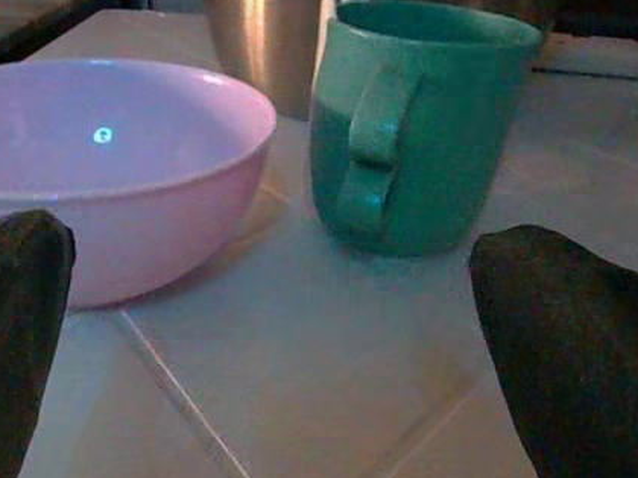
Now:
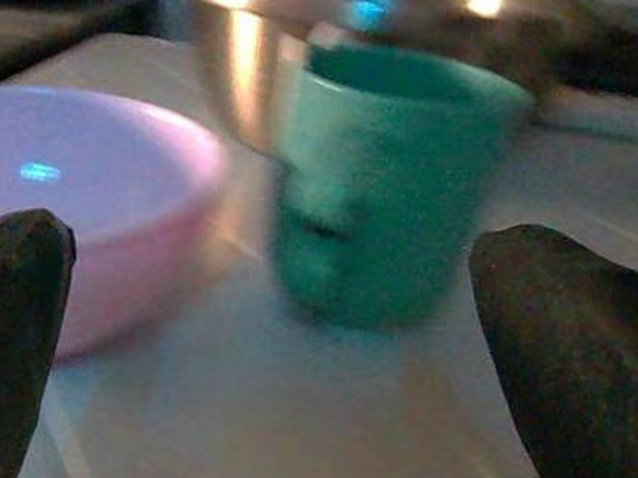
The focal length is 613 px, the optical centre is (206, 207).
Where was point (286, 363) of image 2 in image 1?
[336, 293]
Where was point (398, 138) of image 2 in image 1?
[431, 79]
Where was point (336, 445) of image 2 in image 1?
[393, 357]
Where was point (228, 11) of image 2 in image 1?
out of view
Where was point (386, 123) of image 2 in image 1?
[418, 65]
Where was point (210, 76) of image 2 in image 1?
[222, 42]
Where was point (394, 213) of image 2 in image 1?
[428, 148]
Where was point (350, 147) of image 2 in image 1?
[387, 90]
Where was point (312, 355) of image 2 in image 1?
[358, 285]
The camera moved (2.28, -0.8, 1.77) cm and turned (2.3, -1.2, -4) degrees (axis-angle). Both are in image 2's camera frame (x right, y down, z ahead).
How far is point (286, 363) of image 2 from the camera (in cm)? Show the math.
In image 1: (336, 293)
Lens distortion: small
Without the rotation = (336, 293) rotated by (-2.3, 1.2, 4) degrees = (343, 328)
Disparity in x = 343 - 286 = 57 px
Pixels from centre = 343 - 206 = 137 px
Depth = (focal length · move right - pixels from centre · move ahead) / disparity = (613 · 2.28 - 137 · 1.77) / 57 = (1397.64 - 242.49) / 57 = 1155.15 / 57 = 20.3 cm
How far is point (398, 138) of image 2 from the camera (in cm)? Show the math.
In image 1: (431, 79)
Lens distortion: small
Without the rotation = (431, 79) rotated by (-2.3, 1.2, 4) degrees = (452, 120)
Disparity in x = 452 - 398 = 54 px
Pixels from centre = 452 - 206 = 246 px
Depth = (focal length · move right - pixels from centre · move ahead) / disparity = (613 · 2.28 - 246 · 1.77) / 54 = (1397.64 - 435.42) / 54 = 962.22 / 54 = 17.8 cm
